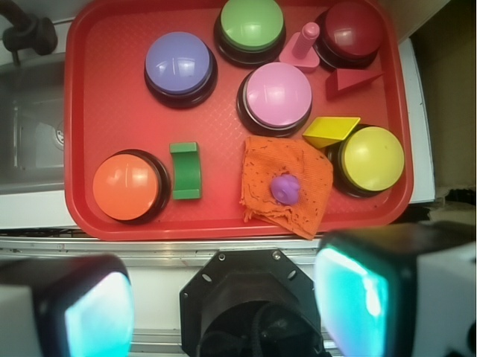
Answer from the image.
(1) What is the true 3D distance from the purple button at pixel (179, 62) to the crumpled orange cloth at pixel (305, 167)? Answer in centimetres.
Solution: 17.7 cm
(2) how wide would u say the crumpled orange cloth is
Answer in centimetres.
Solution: 10.0 cm
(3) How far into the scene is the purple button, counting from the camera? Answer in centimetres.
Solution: 26.1 cm
